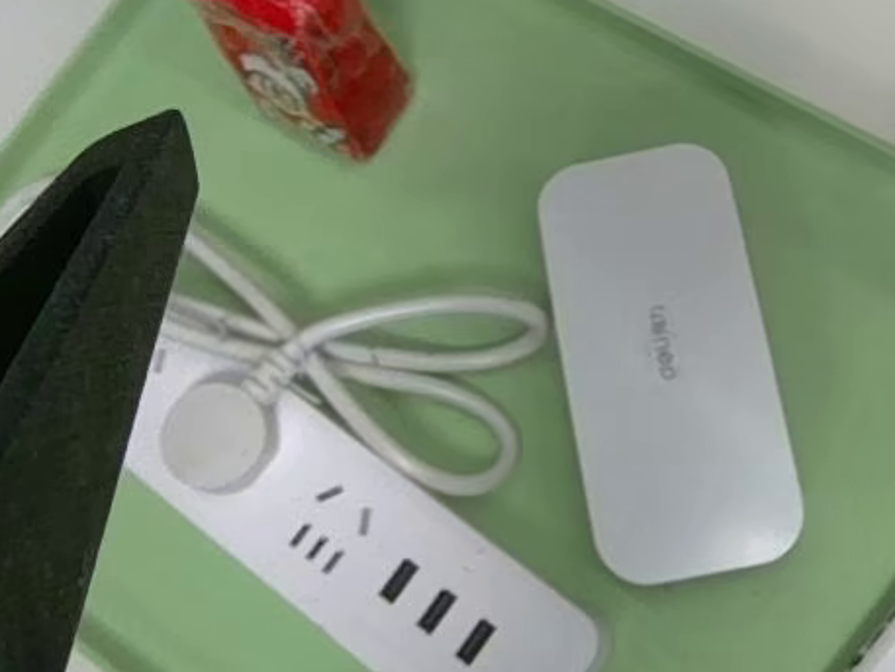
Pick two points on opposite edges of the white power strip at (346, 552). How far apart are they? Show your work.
True span: about 4.8 cm
Opposite edges: (301, 611), (404, 477)
Span in pixels = sqrt((404 - 301)^2 + (611 - 477)^2) = 169 px
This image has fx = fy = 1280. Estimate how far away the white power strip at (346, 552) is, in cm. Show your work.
Distance from the camera = focal length * true span / span in pixels = 1280 * 4.8 / 169 = 36.4 cm
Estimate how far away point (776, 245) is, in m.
0.415
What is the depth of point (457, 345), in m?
0.418
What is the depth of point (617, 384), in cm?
37.9
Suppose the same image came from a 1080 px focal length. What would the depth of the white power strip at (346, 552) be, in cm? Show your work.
Distance from the camera = focal length * true span / span in pixels = 1080 * 4.8 / 169 = 30.7 cm
